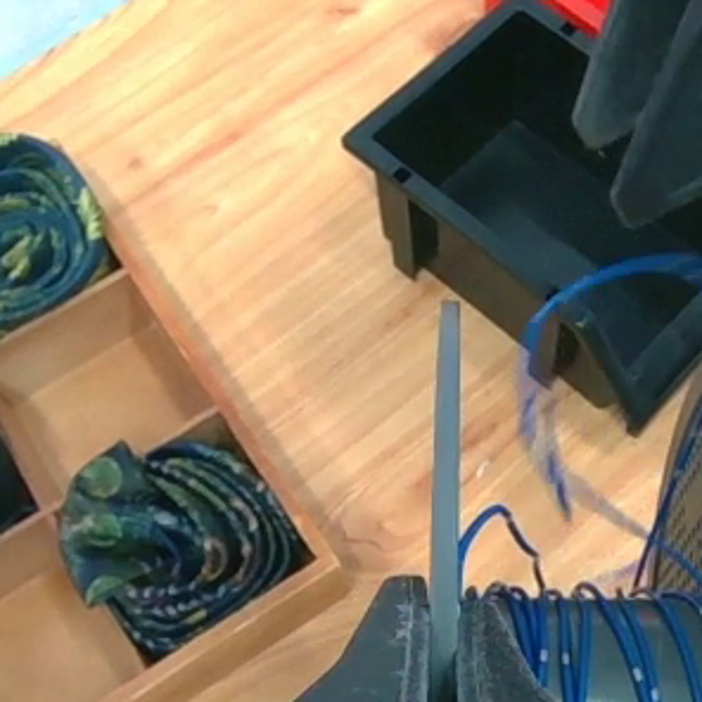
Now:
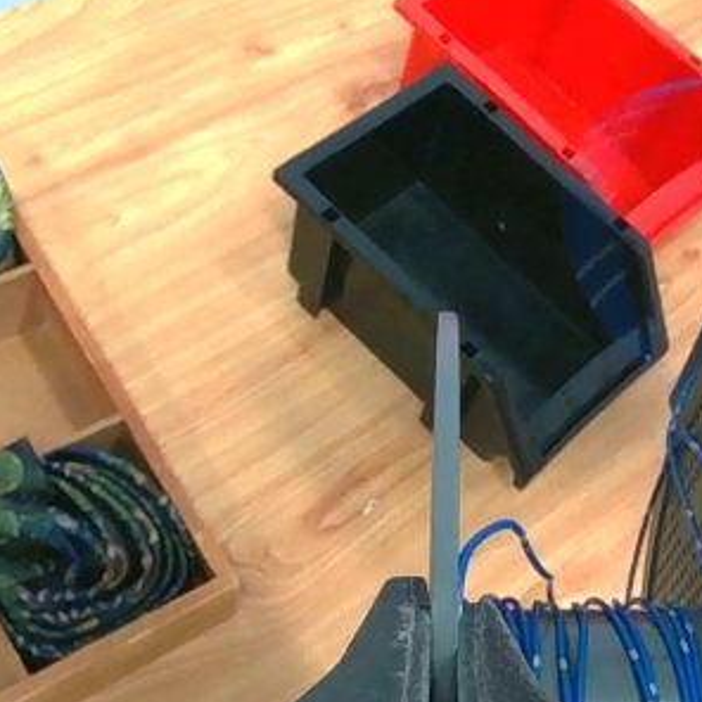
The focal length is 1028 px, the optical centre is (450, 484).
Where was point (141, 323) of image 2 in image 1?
[244, 309]
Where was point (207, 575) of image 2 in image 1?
[308, 557]
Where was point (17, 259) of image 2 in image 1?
[111, 266]
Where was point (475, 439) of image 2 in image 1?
[586, 388]
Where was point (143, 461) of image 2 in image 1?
[240, 450]
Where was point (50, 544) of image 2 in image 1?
[154, 542]
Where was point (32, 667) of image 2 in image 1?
[149, 660]
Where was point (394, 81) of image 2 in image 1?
[475, 18]
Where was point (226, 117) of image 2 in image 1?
[314, 87]
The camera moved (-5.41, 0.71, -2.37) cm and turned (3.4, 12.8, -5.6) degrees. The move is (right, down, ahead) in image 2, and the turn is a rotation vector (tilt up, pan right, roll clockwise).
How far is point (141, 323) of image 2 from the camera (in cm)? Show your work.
Match in image 1: (244, 309)
Lens distortion: small
With the camera's turn undone = (244, 309) rotated by (-3.4, -12.8, 5.6) degrees = (10, 329)
Parallax in x = 10 - 141 = -131 px
Pixels from centre = 10 - 450 = -440 px
Depth = (focal length × move right - pixels from centre × move ahead) / parallax = (1028 × (-5.41) - (-440) × (-2.37)) / (-131) = (-5561.48 - 1042.8) / (-131) = -6604.28 / (-131) = 50.4 cm
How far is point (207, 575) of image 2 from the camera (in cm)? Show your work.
Match in image 1: (308, 557)
Lens distortion: small
With the camera's turn undone = (308, 557) rotated by (-3.4, -12.8, 5.6) degrees = (51, 598)
Parallax in x = 51 - 207 = -156 px
Pixels from centre = 51 - 450 = -399 px
Depth = (focal length × move right - pixels from centre × move ahead) / parallax = (1028 × (-5.41) - (-399) × (-2.37)) / (-156) = (-5561.48 - 945.63) / (-156) = -6507.11 / (-156) = 41.7 cm
